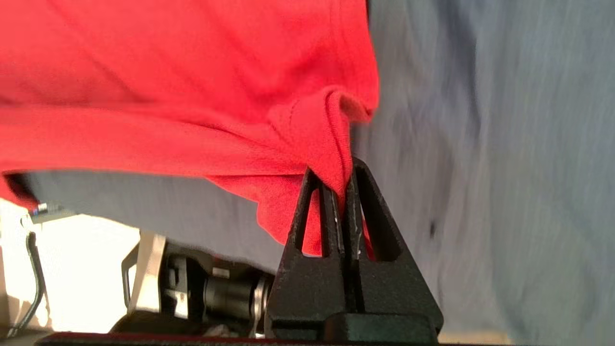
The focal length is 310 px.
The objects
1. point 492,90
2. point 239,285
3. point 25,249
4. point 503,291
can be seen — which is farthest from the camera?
point 25,249

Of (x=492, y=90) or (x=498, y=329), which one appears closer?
(x=492, y=90)

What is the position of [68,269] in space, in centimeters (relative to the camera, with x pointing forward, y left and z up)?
(120.4, 92.2, -38.5)

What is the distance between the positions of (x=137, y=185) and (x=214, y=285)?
1.785 ft

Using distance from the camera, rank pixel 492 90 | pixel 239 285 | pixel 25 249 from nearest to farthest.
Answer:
pixel 492 90
pixel 239 285
pixel 25 249

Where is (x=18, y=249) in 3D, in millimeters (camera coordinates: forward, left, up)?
(1269, 1174, -324)

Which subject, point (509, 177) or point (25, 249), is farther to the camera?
point (25, 249)

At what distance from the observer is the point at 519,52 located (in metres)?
0.184

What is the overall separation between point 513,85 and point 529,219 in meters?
0.086

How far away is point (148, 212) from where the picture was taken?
306mm

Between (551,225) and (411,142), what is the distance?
10.6 cm

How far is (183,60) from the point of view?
0.210 m

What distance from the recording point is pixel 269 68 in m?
0.192

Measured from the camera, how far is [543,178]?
194mm

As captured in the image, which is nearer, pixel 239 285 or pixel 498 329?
pixel 498 329

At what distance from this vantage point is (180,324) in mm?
540

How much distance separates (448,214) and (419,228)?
0.073 ft

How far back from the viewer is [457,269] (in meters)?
0.206

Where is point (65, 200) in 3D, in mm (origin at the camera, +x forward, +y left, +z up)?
(337, 262, -33)

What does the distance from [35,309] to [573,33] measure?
1.870 metres

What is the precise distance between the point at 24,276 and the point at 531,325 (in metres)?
1.754

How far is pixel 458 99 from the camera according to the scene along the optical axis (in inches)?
7.04

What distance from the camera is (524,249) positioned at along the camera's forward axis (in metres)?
0.204
